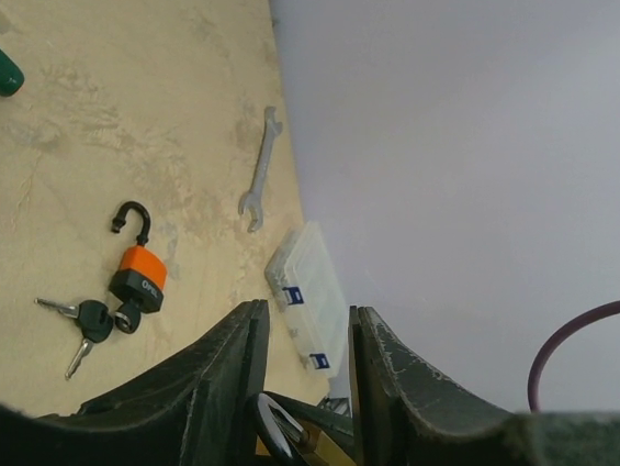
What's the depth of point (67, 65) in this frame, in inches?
approx. 15.0 in
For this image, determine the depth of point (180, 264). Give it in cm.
approx. 47.4 cm
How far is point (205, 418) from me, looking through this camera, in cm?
approx. 8.1 cm
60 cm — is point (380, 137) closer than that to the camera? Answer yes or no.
no
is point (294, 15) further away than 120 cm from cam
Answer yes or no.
no
